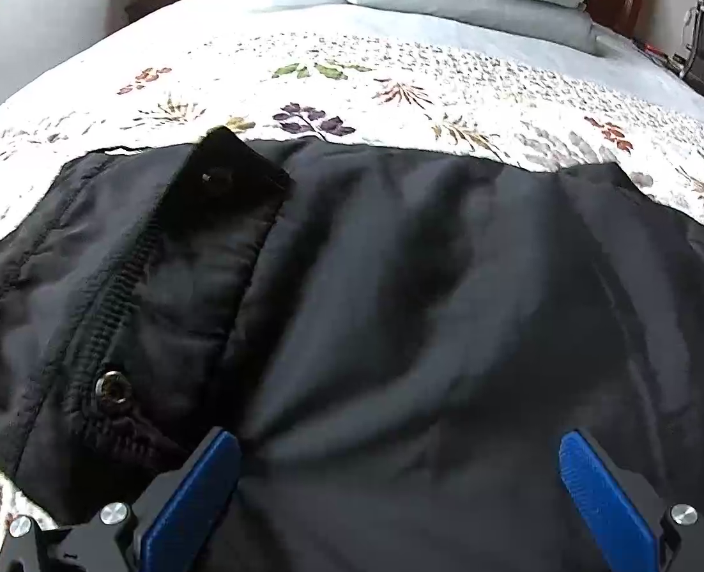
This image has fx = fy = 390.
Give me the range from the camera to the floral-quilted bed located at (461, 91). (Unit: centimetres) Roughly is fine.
41 cm

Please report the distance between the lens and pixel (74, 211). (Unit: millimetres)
135 mm

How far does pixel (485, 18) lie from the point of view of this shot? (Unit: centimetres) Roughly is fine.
71 cm

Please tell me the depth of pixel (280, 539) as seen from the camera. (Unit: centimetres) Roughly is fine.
9 cm

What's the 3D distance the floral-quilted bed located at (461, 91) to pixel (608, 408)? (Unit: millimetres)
408 mm

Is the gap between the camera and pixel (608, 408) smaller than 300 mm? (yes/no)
Yes

